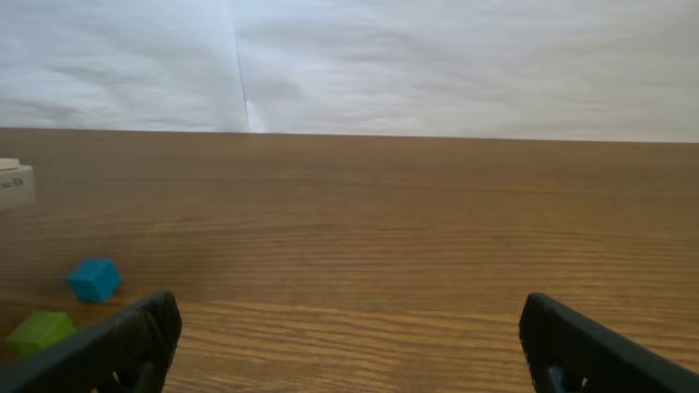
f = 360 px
What's the left/right, up/down, in/out move that gets the jaws onto the green cube at (47, 326)?
A. right: 23 cm, down: 13 cm, forward: 11 cm
B. left: 23 cm, down: 13 cm, forward: 11 cm
C. left: 23 cm, up: 13 cm, forward: 11 cm
D. right: 23 cm, up: 13 cm, forward: 11 cm
B
How far away along the pointing direction is the small blue plastic cube at (95, 278) from the gripper fingertips?
A. 8 cm
B. 16 cm
B
Figure out whether the small blue plastic cube at (95, 278) lies left or right of the hand.
A. right
B. left
B
